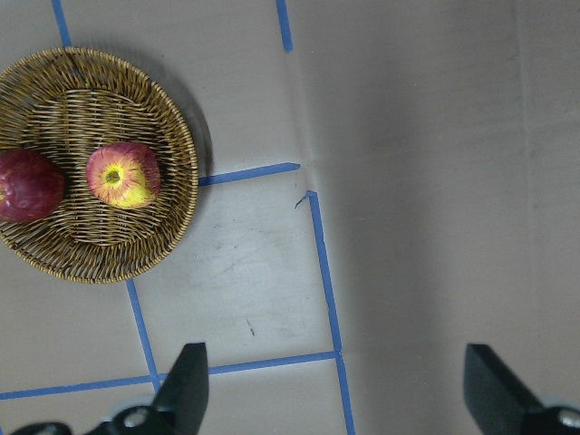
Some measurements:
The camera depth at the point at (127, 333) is 523mm.
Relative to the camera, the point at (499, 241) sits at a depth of 479mm.
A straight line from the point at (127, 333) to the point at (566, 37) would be 602mm long.
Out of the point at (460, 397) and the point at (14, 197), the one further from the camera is the point at (460, 397).
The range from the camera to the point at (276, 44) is 450mm.
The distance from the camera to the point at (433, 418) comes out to 527mm.
